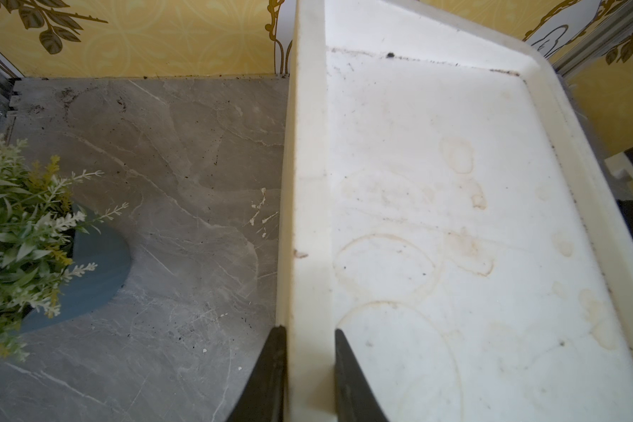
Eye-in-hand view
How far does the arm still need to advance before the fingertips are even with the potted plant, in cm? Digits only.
7.6
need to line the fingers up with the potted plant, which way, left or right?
left
